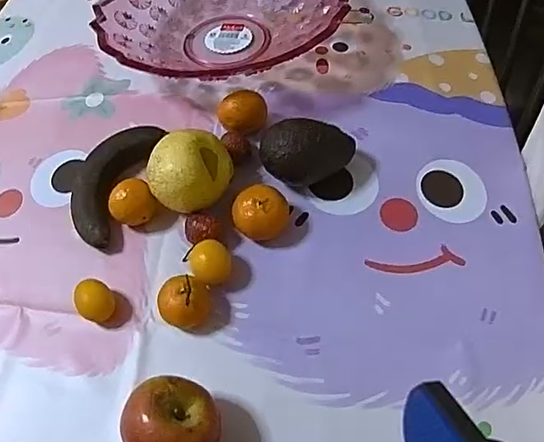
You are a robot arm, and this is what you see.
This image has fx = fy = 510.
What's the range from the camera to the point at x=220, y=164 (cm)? ~40.1 centimetres.
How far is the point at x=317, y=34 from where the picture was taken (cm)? ~47.3 centimetres.
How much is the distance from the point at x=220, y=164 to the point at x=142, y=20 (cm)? ~24.9 centimetres.
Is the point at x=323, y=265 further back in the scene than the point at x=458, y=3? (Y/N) N.
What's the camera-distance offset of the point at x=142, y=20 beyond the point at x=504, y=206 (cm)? ~11.6 centimetres.
